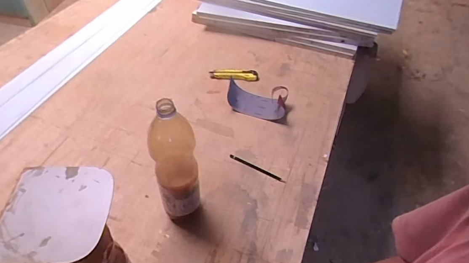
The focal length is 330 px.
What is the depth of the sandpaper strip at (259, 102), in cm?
99.8
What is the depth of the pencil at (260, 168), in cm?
86.0
